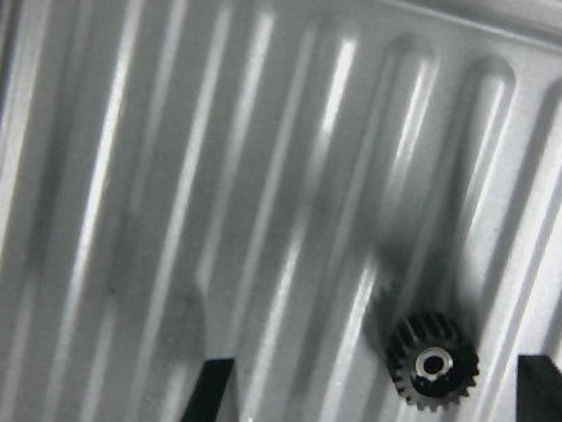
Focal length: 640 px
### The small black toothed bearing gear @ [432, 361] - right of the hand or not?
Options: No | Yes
Yes

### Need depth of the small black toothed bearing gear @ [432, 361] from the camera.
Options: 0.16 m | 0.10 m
0.16 m

